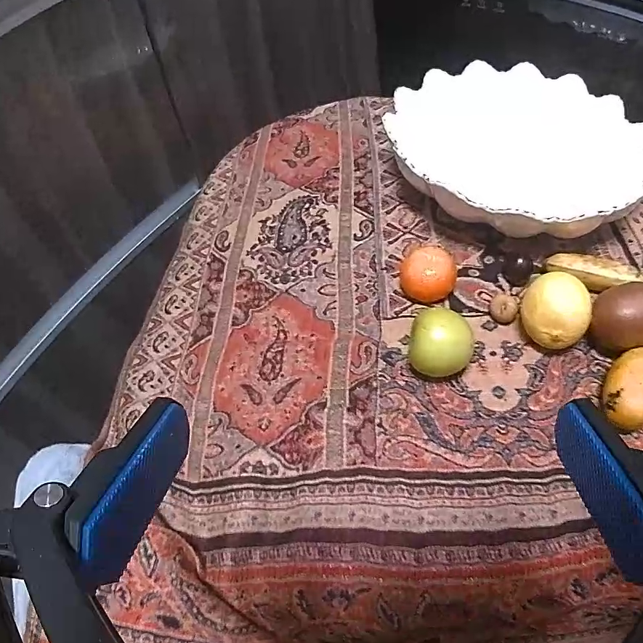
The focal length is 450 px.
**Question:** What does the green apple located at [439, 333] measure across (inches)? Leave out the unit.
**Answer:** 1.7

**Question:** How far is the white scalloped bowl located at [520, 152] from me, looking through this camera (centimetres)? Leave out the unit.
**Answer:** 47.5

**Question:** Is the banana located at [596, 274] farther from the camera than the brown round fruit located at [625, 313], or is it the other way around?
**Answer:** banana

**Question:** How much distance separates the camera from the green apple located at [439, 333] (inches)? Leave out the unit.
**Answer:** 11.6

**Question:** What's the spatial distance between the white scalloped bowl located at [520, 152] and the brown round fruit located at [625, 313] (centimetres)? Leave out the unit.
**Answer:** 25.2

